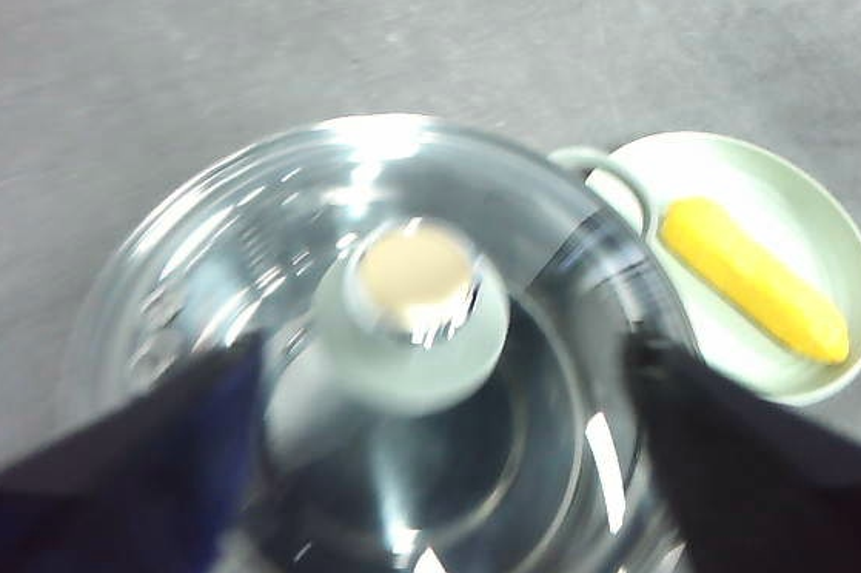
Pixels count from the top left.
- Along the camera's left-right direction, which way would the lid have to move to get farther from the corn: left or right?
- left
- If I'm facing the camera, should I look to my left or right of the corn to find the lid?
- right
